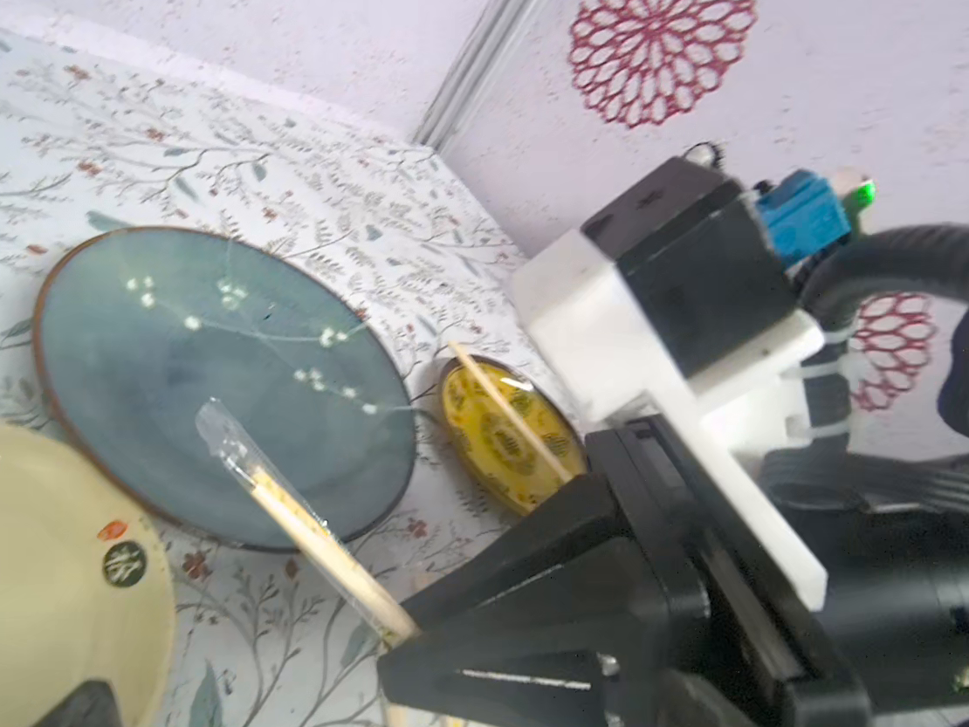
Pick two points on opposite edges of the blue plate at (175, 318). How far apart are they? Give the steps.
Real span ≈ 19.8 cm
Opposite edges: (37, 302), (409, 474)
Span in pixels = sqrt((409 - 37)^2 + (474 - 302)^2) = 410 px
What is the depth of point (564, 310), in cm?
13.4
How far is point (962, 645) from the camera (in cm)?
13.7
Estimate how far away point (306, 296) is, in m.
0.40
